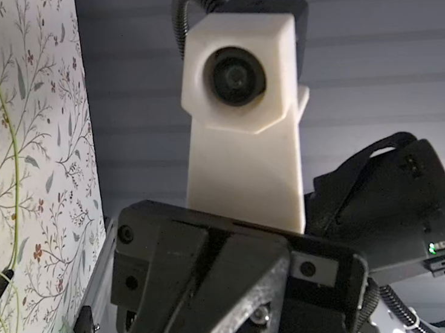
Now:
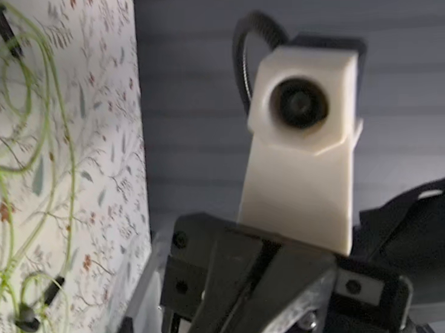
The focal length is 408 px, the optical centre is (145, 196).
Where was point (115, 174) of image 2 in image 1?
[63, 158]
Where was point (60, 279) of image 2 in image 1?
[9, 271]
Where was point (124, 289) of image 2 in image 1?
[80, 277]
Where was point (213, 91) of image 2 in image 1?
[161, 69]
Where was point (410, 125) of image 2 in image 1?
[351, 96]
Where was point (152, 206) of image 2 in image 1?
[105, 191]
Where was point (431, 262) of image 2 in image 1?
[382, 220]
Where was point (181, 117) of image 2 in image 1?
[130, 98]
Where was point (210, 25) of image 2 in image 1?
[154, 1]
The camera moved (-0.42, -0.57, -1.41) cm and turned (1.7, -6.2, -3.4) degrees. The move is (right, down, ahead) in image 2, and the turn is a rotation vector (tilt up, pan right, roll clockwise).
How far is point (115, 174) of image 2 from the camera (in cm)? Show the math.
Match in image 1: (63, 158)
Lens distortion: small
Without the rotation = (63, 158) rotated by (-1.7, 6.2, 3.4) degrees = (110, 167)
Disparity in y = 167 − 174 = -7 px, too small to triangulate
Depth ≈ 52.2 cm
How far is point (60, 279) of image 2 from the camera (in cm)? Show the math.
Match in image 1: (9, 271)
Lens distortion: small, but non-square pixels can throw off triangulation
Depth ≈ 37.1 cm
